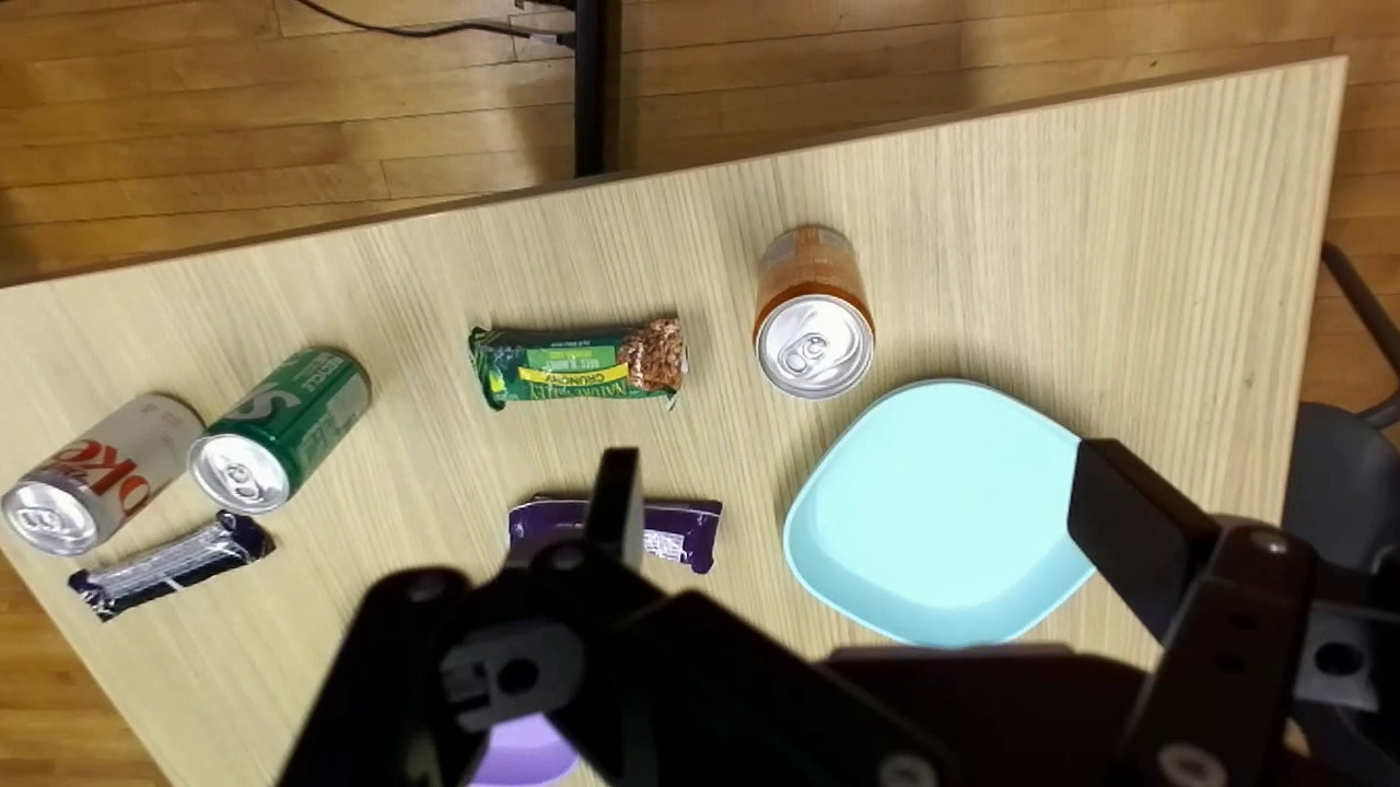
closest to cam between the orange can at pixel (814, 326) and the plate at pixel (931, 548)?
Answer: the orange can
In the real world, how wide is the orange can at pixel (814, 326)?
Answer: 5.1cm
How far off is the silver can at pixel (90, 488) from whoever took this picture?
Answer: 45.4cm
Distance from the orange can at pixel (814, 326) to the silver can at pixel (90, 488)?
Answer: 41.8cm
